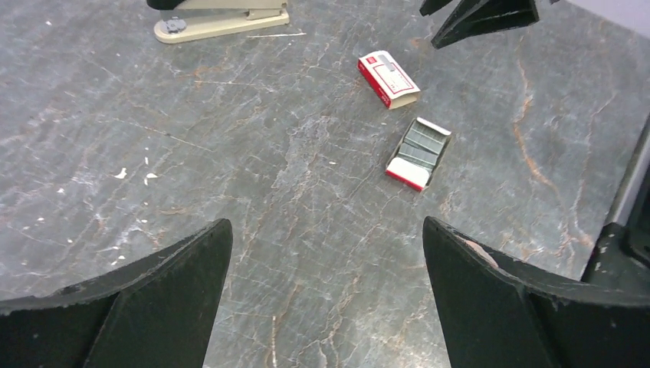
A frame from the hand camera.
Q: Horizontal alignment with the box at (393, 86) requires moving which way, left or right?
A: right
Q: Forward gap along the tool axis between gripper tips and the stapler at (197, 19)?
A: 30.8 centimeters
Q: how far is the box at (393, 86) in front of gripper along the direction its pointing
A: 21.3 centimeters
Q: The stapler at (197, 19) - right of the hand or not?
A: no
